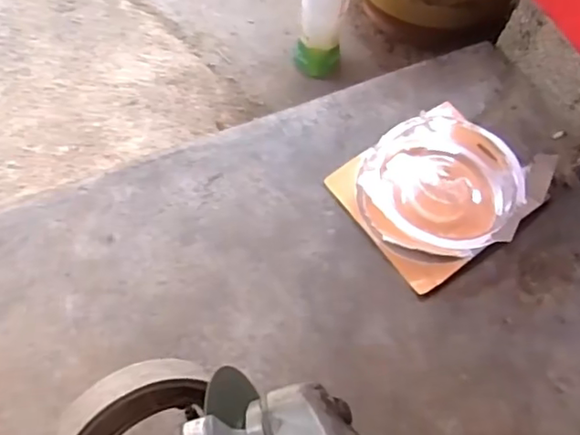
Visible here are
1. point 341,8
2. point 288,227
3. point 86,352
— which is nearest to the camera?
point 86,352

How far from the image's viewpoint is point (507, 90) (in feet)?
2.327

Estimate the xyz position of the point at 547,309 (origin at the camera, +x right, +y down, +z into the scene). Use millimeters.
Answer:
(252, 87, 601)

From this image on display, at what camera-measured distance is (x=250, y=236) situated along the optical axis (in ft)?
2.017

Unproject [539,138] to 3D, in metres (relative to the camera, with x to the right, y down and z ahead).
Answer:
(0.289, -0.093, 0.691)

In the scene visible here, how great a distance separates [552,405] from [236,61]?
1.866ft

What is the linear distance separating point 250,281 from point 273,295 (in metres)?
0.026

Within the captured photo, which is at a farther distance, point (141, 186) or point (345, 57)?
point (345, 57)

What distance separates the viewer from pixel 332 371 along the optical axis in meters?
0.566

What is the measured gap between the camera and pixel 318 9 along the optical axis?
0.713 metres

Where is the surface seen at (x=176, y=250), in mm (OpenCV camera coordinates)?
(-111, 31, 600)

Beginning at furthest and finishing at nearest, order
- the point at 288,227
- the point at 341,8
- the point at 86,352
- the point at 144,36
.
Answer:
the point at 144,36
the point at 341,8
the point at 288,227
the point at 86,352

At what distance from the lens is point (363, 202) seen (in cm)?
62.3

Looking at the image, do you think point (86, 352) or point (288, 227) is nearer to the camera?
point (86, 352)

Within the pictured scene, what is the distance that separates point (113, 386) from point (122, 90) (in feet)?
1.441

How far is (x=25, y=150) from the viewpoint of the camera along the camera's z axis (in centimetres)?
67.1

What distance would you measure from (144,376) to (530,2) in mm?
567

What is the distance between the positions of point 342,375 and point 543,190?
28.3 centimetres

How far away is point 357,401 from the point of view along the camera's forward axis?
0.552 m

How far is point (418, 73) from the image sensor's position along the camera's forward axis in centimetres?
70.8

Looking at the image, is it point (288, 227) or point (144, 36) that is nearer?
point (288, 227)

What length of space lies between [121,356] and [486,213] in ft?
1.264

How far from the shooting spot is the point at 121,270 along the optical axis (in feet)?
1.934
